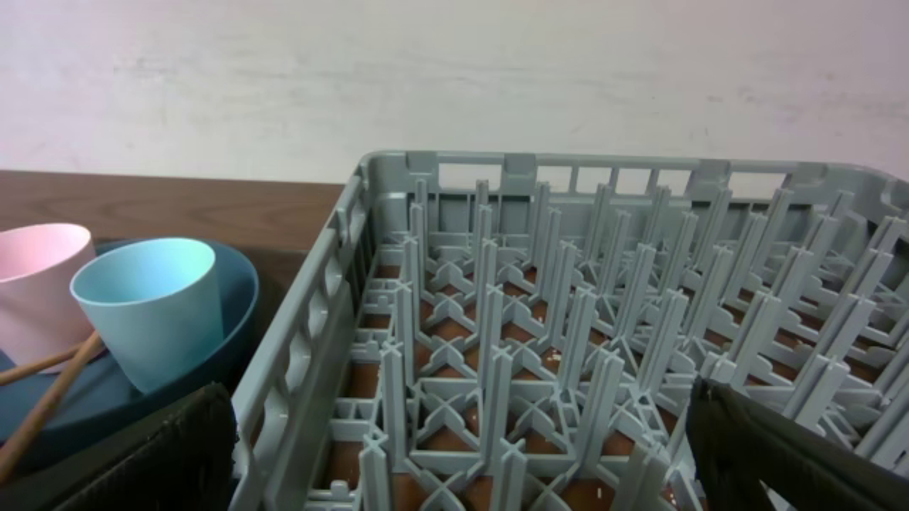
Query: Still short of the wooden chopstick at (x=20, y=371) after the jaws advance 3 in straight ahead?
A: Yes
B: No
Result: A
Query: if the hand moves 20 in straight ahead, does it still fall short of the pink cup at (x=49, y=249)
A: No
B: Yes
Result: A
Query: which way to nudge the arm for the wooden chopstick at (x=20, y=371), left or right
A: left
B: right
Result: A
Query: how far left or right do the fingers have to go to be in line with the pink cup
A: right by 10.8 in
B: left by 10.8 in
Result: B
